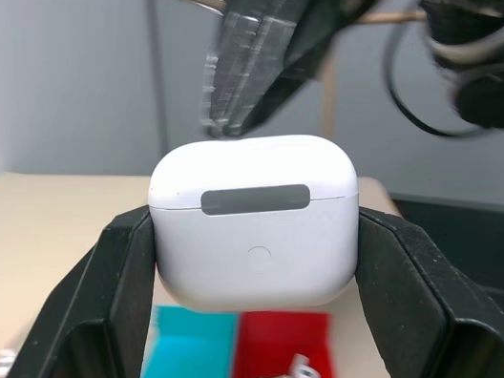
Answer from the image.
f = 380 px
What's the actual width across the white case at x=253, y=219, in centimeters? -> About 4.9 cm.
